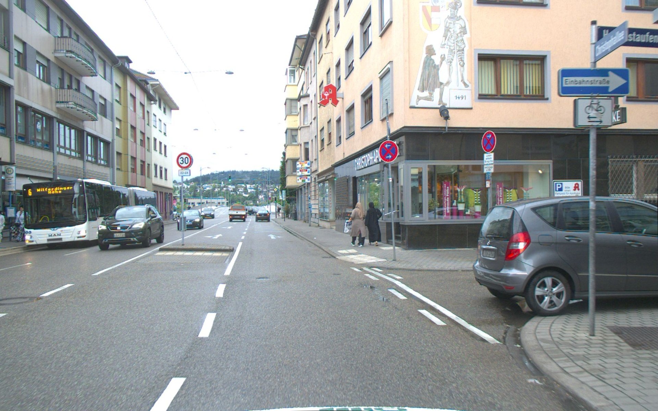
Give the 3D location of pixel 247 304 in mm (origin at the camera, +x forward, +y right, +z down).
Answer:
(8505, -1341, 1507)

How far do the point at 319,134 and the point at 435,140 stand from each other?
2421cm

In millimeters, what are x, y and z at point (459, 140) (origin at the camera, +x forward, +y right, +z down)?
(18280, 4141, -1924)

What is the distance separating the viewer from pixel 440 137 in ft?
59.7

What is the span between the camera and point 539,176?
761 inches

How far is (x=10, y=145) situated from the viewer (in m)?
24.8

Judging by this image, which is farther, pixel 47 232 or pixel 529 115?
pixel 47 232

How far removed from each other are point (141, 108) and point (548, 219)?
189 feet

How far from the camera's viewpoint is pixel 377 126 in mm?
22174

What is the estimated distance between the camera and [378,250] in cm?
1754

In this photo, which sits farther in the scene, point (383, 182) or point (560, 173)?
point (383, 182)

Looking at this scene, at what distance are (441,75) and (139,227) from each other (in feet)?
40.4

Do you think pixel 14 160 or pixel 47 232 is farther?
pixel 14 160

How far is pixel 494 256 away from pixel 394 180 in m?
12.4

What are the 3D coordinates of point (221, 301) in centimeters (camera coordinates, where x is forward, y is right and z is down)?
(888, -182, 152)

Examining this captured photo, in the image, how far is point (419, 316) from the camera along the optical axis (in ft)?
25.0

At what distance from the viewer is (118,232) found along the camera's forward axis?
68.5 ft

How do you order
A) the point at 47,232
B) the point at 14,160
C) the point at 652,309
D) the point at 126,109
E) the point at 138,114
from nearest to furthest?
the point at 652,309
the point at 47,232
the point at 14,160
the point at 126,109
the point at 138,114

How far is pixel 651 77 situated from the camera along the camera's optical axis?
2388cm

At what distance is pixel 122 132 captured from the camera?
51281mm

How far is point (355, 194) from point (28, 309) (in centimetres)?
2058

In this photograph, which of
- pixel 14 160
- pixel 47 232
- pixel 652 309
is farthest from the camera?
pixel 14 160

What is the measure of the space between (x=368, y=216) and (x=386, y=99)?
423cm
